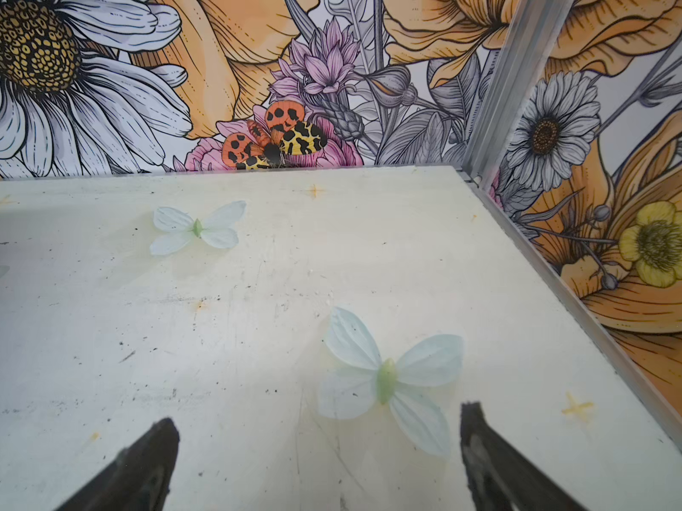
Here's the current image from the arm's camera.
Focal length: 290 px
[request] I need to know which of the surface at <423, 320> and the surface at <277, 415> is farther from the camera.
A: the surface at <423, 320>
B: the surface at <277, 415>
[reply] A
[request] Which of the surface at <399, 431> or the surface at <207, 85> is the shorter distance from the camera?
A: the surface at <207, 85>
B: the surface at <399, 431>
[reply] B
[request] So how far is the surface at <399, 431> from the surface at <391, 198>?
A: 248 mm
B: 66 mm
C: 128 mm
D: 34 mm
[reply] A
[request] how far away is the surface at <236, 416> from the surface at <277, 415>
A: 43 mm
B: 26 mm
[reply] B
[request] What depth would a depth sensor at the camera report for the surface at <391, 198>?
A: 216 mm
B: 359 mm
C: 78 mm
D: 130 mm
[reply] B
[request] How far does the surface at <236, 416> lie from the point of view of this shot?
A: 115 mm
B: 175 mm
[reply] B
